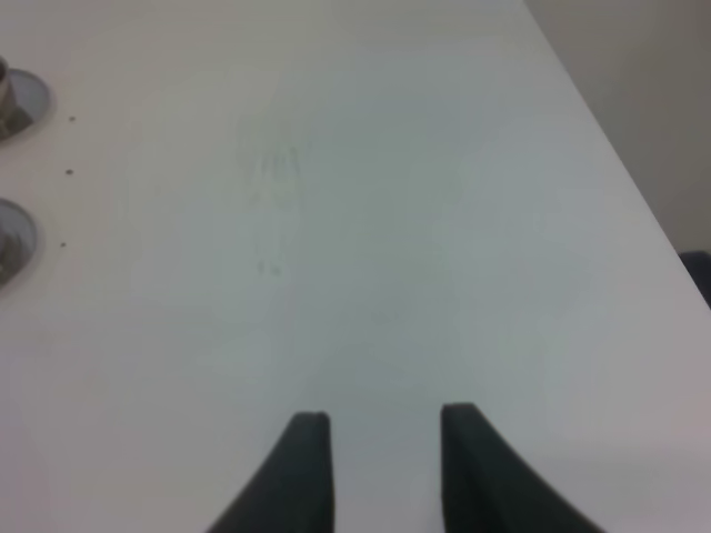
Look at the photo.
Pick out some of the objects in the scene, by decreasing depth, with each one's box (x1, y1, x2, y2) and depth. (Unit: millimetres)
1. round gray metal disc: [0, 69, 51, 145], 567 mm
2. round gray metal disc: [0, 199, 38, 286], 473 mm

